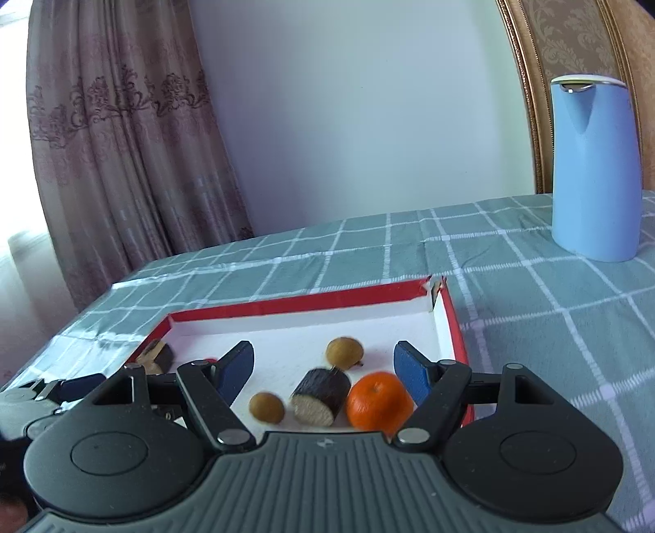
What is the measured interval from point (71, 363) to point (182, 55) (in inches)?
52.71

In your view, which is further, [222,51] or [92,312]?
[222,51]

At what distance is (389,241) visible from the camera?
477 millimetres

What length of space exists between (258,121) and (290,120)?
0.15 meters

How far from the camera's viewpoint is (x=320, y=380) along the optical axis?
201 millimetres

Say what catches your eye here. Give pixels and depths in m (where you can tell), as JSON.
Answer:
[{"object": "longans", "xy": [267, 406], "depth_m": 0.205}, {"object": "tall blue jug", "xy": [594, 172]}]

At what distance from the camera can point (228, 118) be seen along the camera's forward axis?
120.2 centimetres

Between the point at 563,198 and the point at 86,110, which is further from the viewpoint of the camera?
the point at 86,110

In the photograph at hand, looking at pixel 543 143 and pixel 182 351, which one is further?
pixel 543 143

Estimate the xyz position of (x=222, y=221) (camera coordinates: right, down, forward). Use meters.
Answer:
(-0.463, -0.237, 1.313)

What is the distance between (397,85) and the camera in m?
0.87

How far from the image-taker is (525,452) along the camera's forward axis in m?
0.04

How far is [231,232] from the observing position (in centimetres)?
138.0

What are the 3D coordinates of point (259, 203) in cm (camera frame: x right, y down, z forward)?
(-29.9, -32.1, 136.1)

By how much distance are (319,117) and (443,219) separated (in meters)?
0.76

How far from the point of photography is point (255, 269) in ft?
1.66

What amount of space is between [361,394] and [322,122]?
1082 millimetres

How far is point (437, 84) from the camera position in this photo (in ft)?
2.65
